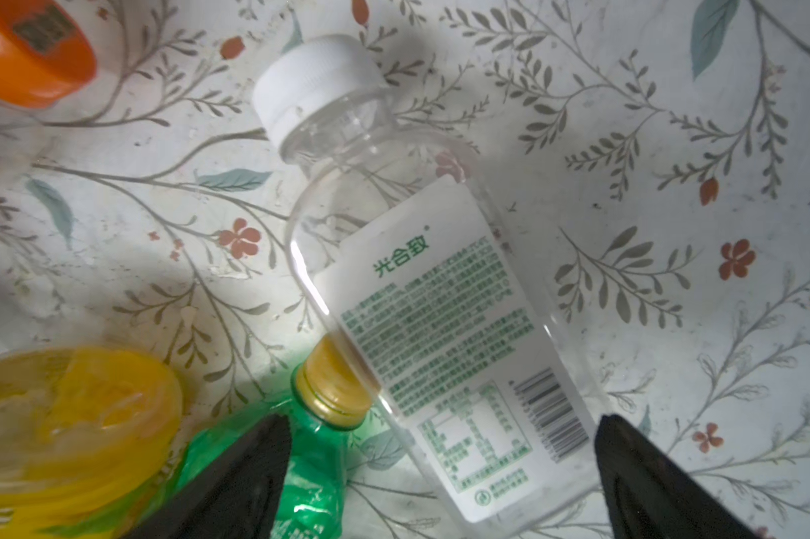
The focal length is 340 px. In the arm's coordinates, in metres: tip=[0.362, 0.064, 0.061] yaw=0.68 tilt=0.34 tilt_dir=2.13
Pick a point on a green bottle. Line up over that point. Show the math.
Green bottle: pixel (326, 403)
Spot straight below the gripper: (439, 404)
Gap right in the picture ≈ -0.040 m
Gap up in the picture ≈ -0.006 m
Picture right, in the arm's axes = (cos(yaw), sin(yaw)) = (cos(0.68), sin(0.68)) = (0.778, 0.629)
Picture up, in the arm's axes = (-sin(yaw), cos(yaw)) = (-0.629, 0.778)
Move = gap right * picture right + gap up * picture up = -0.040 * (0.778, 0.629) + (-0.006) * (-0.629, 0.778) = (-0.027, -0.030) m
Target = tip + move = (0.362, 0.064) + (-0.027, -0.030) = (0.335, 0.034) m
Length of the move = sqrt((-0.027)^2 + (-0.030)^2) = 0.040 m
Lined up already (within 0.02 m)? 0.040 >= 0.02, so no
